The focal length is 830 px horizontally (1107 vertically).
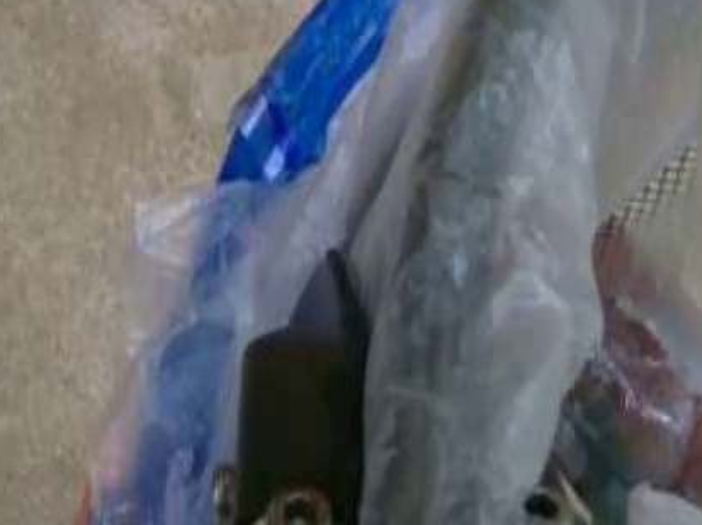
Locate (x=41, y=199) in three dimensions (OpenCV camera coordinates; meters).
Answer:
(-0.209, -0.032, 0.550)

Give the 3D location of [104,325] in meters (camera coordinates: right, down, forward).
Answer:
(-0.162, 0.031, 0.535)

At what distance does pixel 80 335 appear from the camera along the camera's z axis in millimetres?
526

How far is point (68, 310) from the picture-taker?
52.9 cm

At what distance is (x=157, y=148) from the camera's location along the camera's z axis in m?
0.606

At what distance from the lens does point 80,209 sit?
0.560m

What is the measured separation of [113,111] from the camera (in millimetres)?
601

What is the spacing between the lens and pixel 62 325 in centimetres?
52.3

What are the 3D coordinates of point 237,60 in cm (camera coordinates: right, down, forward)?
(-9.3, -12.2, 67.5)

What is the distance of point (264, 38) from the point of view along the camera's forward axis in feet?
2.291

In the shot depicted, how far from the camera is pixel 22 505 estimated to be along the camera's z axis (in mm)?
477

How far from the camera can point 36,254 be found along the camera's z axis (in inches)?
21.04
